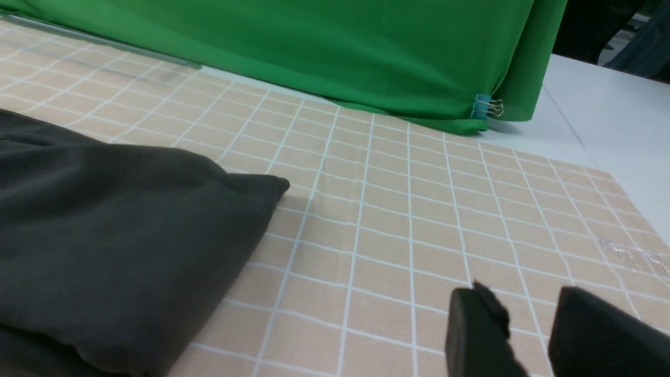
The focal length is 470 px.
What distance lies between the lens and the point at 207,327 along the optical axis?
0.949 ft

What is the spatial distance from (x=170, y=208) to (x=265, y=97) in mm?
310

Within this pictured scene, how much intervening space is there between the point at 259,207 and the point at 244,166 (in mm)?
108

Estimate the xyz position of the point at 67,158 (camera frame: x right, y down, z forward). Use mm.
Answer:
(-183, -25, 317)

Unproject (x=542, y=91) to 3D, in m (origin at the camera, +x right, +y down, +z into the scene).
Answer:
(0.363, -0.194, 0.873)

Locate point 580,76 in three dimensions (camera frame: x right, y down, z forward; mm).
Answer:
(508, -260, 1028)

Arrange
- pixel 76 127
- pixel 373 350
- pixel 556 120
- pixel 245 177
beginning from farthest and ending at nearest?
pixel 556 120 → pixel 76 127 → pixel 245 177 → pixel 373 350

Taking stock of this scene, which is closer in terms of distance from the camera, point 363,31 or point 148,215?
point 148,215

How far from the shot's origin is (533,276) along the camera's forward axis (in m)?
0.396

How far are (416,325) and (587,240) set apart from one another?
0.237 meters

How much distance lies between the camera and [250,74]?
63.9 cm

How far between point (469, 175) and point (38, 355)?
0.430m

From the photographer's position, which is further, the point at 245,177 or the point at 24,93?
the point at 24,93

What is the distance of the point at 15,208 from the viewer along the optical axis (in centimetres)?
28.5

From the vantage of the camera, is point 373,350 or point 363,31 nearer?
point 373,350

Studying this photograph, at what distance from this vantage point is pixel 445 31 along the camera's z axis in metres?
0.585

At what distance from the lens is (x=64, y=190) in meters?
0.303

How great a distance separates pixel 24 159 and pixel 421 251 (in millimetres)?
293

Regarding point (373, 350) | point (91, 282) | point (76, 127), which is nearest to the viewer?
point (91, 282)

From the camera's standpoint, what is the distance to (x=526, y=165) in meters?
0.582

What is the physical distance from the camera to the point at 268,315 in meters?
0.306

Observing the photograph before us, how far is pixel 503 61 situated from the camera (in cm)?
59.6

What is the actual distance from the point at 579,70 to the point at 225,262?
1.036 m
